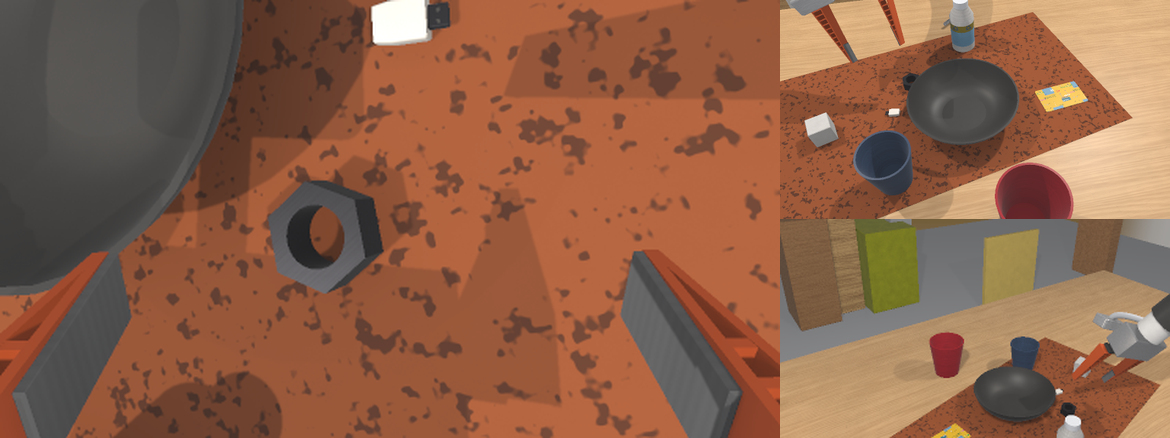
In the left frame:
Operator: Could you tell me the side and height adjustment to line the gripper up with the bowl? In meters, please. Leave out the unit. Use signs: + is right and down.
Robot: [-0.147, -0.013]
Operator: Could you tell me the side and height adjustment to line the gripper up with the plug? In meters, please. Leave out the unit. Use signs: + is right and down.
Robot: [0.011, -0.029]
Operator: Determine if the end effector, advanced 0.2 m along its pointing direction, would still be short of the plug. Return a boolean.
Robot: False
